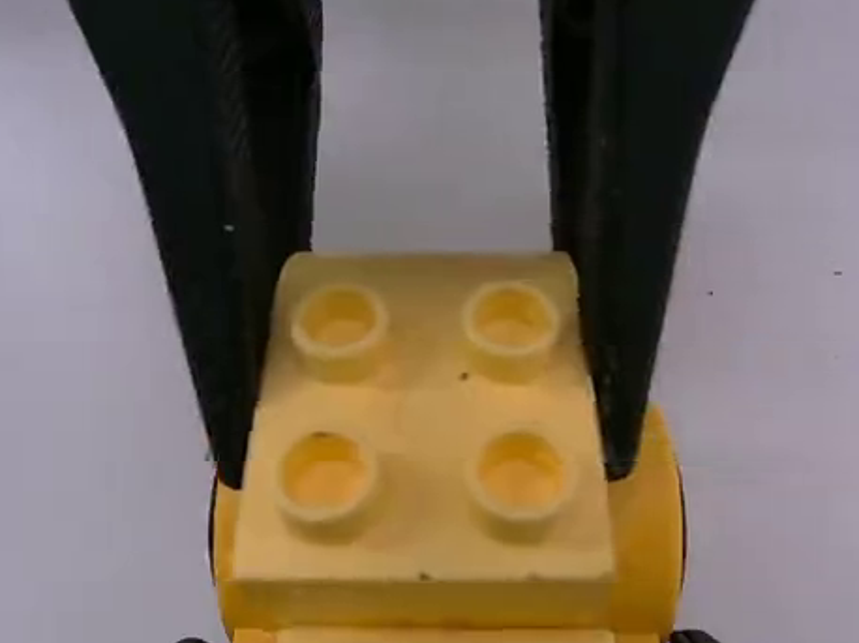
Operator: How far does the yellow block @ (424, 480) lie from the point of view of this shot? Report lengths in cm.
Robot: 7
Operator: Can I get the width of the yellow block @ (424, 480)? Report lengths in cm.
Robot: 3
